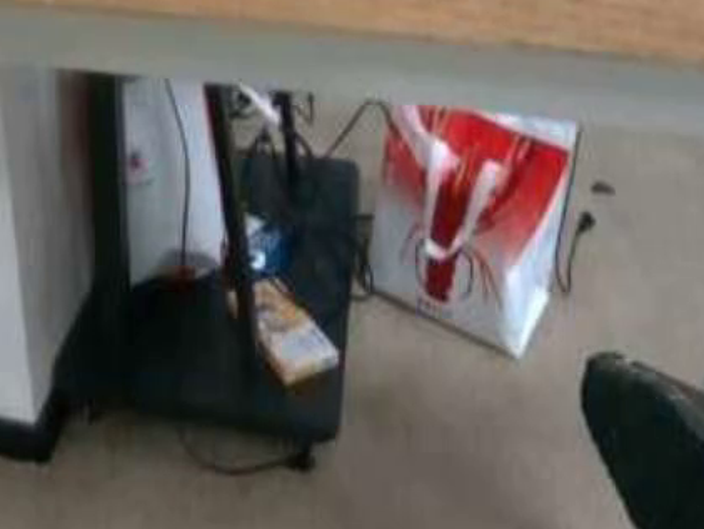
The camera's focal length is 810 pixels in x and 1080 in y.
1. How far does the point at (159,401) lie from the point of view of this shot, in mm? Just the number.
1112
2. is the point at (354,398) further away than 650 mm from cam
yep
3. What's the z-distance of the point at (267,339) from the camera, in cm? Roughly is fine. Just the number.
119
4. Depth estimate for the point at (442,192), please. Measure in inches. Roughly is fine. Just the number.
54
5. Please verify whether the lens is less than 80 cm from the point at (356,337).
nope
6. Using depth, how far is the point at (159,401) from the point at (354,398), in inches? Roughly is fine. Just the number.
13
